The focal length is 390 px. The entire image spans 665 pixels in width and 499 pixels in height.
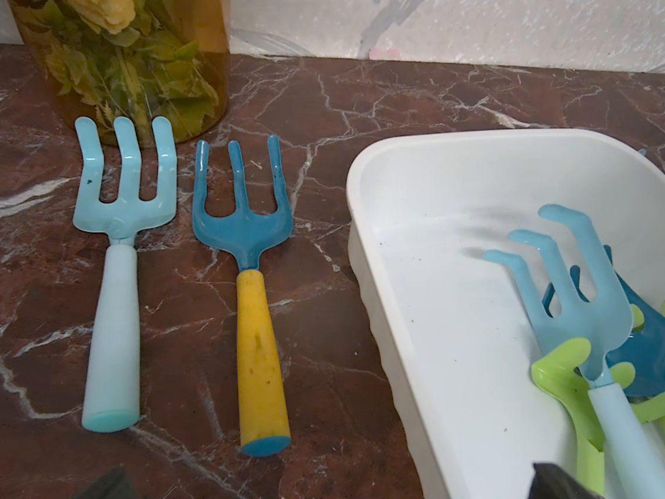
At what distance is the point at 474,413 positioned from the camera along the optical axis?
24.0 cm

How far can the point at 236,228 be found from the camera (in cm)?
28.2

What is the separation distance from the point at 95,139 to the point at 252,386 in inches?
8.39

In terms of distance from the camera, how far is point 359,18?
18.10 inches

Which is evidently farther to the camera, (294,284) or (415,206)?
(415,206)

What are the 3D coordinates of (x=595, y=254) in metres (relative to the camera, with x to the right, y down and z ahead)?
(0.161, 0.003, 0.243)

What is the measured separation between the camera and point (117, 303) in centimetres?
22.2

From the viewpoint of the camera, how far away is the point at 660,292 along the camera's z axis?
0.293m

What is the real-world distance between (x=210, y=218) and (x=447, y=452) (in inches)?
8.19

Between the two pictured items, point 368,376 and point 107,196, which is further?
point 107,196

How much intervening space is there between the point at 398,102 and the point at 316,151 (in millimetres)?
124

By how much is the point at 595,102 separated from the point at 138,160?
1.714 ft

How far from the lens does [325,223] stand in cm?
30.8

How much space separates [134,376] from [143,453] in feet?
0.121

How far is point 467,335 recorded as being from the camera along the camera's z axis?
0.884 ft

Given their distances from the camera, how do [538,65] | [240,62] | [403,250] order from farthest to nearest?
[538,65] > [240,62] > [403,250]

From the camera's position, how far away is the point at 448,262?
0.995ft

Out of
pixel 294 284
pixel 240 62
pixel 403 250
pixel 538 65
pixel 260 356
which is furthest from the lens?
pixel 538 65

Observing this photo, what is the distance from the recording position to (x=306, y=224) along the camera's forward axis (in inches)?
12.00

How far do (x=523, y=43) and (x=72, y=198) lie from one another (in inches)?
21.58

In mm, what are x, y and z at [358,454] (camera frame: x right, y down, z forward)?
(14, 107, 217)

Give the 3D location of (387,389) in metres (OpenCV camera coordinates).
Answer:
(0.034, 0.080, 0.241)

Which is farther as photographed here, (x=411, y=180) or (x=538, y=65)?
(x=538, y=65)
